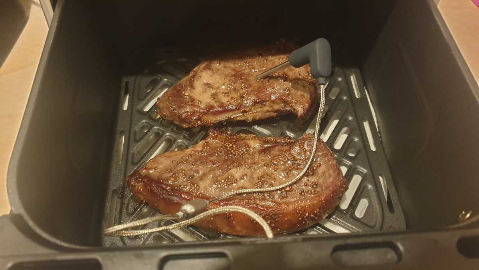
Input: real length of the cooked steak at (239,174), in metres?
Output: ~0.150 m
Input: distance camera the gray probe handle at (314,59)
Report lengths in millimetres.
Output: ~312 mm
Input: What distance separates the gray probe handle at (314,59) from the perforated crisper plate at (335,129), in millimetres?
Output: ~73 mm
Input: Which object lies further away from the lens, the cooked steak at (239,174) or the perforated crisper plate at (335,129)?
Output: The perforated crisper plate
